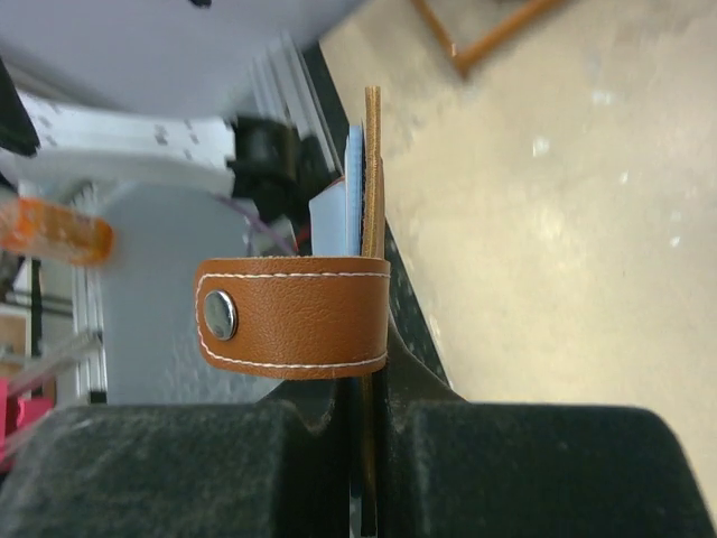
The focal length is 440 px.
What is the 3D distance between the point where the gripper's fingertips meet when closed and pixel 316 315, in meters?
0.07

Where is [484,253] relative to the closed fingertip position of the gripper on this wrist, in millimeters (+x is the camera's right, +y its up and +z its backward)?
(122, 37, -297)

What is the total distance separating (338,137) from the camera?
0.58 meters

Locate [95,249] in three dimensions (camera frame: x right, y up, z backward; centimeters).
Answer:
(-47.2, 4.5, -76.2)

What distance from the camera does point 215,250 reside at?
0.65 meters

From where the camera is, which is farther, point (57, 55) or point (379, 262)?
point (57, 55)

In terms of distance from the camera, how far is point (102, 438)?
33mm

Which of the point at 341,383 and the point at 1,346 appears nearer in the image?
the point at 341,383

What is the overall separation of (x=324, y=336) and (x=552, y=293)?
0.37 m

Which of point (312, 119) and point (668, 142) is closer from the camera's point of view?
point (668, 142)

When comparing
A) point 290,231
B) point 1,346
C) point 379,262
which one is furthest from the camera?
point 1,346

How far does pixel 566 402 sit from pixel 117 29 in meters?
0.71

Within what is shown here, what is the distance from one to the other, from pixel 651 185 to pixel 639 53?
0.442 feet

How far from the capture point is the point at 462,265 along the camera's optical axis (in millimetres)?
457

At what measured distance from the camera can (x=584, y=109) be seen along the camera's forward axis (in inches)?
16.81

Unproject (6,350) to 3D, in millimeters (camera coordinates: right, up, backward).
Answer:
(-1843, -385, -2224)

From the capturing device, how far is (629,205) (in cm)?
38.9

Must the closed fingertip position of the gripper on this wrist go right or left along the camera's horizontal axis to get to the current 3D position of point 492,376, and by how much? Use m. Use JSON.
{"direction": "right", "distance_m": 0.121}

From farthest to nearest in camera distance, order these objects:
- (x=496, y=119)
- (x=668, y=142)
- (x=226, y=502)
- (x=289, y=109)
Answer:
(x=289, y=109) → (x=496, y=119) → (x=668, y=142) → (x=226, y=502)

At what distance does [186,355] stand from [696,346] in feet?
1.95

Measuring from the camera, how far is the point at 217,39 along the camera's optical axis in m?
0.65

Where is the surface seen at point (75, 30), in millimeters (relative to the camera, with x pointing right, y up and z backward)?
(-386, 325, -578)

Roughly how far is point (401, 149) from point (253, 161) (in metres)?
0.18

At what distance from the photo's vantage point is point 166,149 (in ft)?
1.32

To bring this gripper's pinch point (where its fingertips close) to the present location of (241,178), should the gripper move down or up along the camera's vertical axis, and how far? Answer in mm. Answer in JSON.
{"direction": "up", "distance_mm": 112}

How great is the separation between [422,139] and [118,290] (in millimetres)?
580

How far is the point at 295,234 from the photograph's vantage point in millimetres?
565
